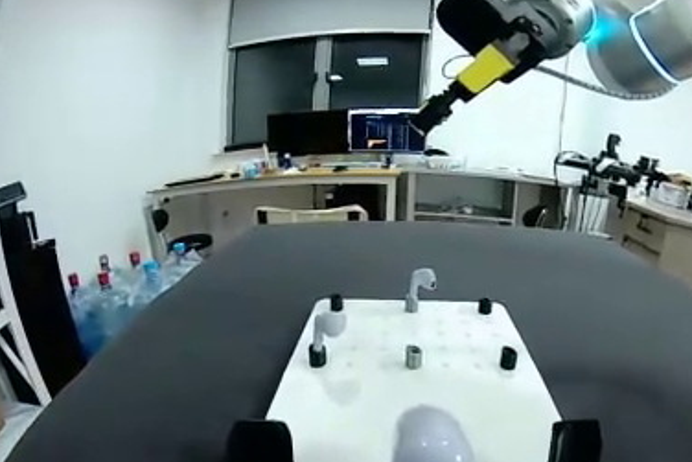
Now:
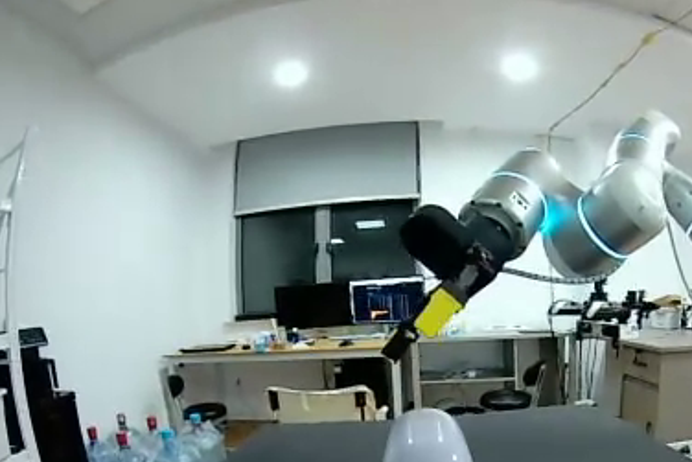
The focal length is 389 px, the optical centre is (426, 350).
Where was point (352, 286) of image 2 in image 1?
[350, 114]
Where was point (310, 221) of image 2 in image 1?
[309, 53]
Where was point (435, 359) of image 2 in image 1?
[431, 192]
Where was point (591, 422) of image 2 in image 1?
[608, 251]
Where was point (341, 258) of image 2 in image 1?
[339, 93]
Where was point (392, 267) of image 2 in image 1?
[395, 99]
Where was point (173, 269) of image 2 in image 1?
[160, 105]
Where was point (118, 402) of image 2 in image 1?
[100, 244]
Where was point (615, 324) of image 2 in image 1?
[623, 185]
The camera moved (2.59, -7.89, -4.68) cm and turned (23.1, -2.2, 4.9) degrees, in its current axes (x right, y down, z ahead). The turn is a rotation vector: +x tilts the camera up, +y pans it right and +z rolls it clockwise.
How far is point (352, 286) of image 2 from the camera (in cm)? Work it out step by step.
Same point in image 1: (350, 114)
Lens distortion: too large to triangulate
Depth ≈ 273.3 cm
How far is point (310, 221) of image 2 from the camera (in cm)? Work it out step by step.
Same point in image 1: (309, 53)
Lens distortion: too large to triangulate
Depth ≈ 293.9 cm
